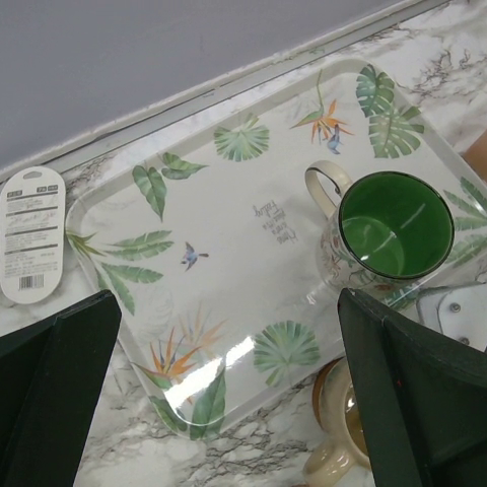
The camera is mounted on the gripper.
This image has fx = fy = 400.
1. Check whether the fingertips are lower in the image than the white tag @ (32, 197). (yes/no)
Yes
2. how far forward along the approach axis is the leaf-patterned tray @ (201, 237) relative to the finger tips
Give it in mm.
223 millimetres
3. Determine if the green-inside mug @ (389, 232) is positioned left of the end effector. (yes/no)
No
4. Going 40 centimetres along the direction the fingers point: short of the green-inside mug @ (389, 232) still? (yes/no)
No
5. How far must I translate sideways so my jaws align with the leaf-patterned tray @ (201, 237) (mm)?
44 millimetres to the left
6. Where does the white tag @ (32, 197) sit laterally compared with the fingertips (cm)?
24.3 centimetres to the left
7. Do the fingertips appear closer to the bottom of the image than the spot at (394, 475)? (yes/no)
No
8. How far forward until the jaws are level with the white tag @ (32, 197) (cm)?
26.5 centimetres
